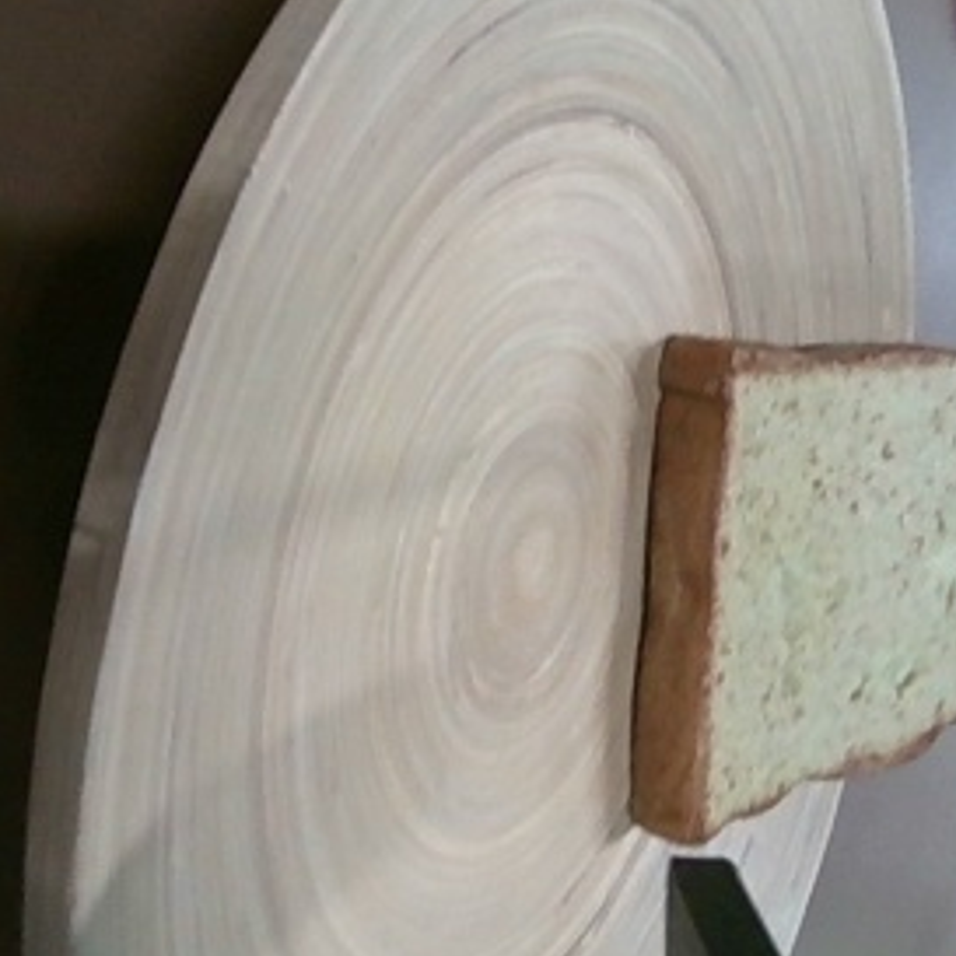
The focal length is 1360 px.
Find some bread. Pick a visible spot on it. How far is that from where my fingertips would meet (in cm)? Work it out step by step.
Where the fingertips would meet: pixel (311, 903), depth ≈ 16.4 cm
Bread: pixel (842, 488), depth ≈ 32.8 cm
Ahead = object depth − fingertip depth = 32.8 − 16.4 = 16.4 cm
Right of the fingertips ≈ 11.8 cm
Down from the fingertips ≈ -3.9 cm
Distance = √(ahead² + right² + down²) = √(16.4² + 11.8² + (-3.9)²) = 20.6 cm
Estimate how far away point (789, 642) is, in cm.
32.4
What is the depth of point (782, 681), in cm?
32.5
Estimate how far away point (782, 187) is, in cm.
32.1
